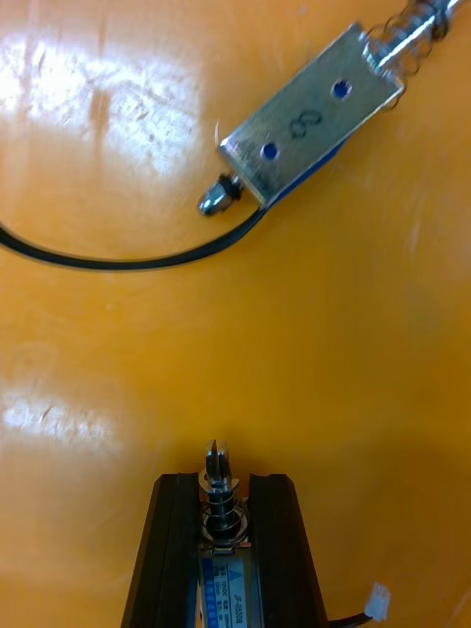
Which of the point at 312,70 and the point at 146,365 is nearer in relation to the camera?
the point at 312,70

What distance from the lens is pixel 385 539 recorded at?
0.114 metres

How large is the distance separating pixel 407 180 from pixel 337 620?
138 mm

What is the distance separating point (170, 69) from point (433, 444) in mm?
112

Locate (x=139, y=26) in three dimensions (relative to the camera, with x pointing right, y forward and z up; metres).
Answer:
(-0.017, 0.074, 0.054)

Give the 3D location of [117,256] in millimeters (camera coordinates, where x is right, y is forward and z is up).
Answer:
(-25, 87, 11)

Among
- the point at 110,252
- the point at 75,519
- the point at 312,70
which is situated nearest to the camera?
the point at 312,70

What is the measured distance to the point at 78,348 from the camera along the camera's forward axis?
0.308 feet

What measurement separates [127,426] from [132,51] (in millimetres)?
86

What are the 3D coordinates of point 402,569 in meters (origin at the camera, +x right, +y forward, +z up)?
(0.055, 0.118, -0.082)

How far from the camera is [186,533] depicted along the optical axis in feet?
0.267

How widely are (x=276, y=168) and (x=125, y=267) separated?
4.1 cm

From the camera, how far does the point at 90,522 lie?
0.112m

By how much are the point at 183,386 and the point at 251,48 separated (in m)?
0.076

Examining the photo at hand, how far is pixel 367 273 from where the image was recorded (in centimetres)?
8.9

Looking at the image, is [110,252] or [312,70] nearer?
[312,70]

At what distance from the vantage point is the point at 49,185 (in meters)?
0.082

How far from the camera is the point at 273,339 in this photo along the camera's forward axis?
0.094 metres

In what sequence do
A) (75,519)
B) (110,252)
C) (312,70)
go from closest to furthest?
(312,70)
(110,252)
(75,519)

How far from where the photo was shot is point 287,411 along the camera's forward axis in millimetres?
100

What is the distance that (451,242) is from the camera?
0.286 ft

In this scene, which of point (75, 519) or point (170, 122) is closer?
point (170, 122)

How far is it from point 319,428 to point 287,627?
46 millimetres
